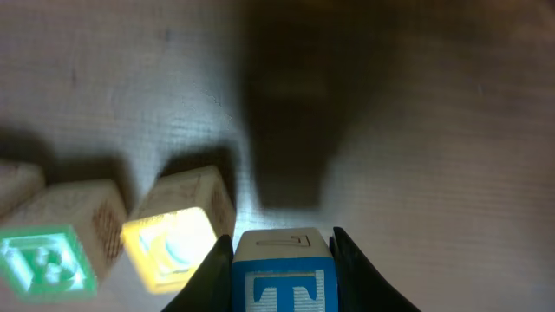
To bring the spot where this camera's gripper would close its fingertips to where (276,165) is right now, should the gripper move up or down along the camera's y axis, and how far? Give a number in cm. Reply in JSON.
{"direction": "up", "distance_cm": 3.0}

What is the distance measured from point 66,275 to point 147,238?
0.034 m

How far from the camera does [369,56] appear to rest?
101 mm

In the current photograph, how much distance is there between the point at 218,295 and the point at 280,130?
0.208 feet

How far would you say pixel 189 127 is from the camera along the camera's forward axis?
0.110 metres

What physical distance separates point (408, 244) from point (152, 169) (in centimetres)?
12.2

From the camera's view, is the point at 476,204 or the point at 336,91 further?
the point at 476,204

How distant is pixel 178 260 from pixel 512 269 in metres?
0.163

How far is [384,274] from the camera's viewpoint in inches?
5.58

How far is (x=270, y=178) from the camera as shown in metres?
0.119

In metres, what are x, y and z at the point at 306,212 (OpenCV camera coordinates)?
(0.014, 0.026, 0.126)

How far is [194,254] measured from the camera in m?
0.097

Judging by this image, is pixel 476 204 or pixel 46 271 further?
pixel 476 204

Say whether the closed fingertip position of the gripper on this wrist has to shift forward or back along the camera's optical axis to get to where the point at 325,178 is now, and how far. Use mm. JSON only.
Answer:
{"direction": "forward", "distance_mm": 25}

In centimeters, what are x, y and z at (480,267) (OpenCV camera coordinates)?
(10.5, 5.7, 14.2)

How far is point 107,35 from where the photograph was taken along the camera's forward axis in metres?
0.096

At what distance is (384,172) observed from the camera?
119 mm

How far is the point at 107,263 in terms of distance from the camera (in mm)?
107

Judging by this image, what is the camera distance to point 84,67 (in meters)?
0.100

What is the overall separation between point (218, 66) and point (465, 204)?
123 millimetres

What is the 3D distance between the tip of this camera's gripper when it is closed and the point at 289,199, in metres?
0.033

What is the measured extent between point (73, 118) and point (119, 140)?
18 millimetres

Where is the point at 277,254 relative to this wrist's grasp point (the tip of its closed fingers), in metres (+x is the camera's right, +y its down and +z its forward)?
(0.001, -0.007, -0.018)

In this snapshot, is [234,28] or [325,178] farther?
[325,178]

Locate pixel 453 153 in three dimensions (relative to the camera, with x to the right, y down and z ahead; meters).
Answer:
(0.075, 0.000, 0.117)
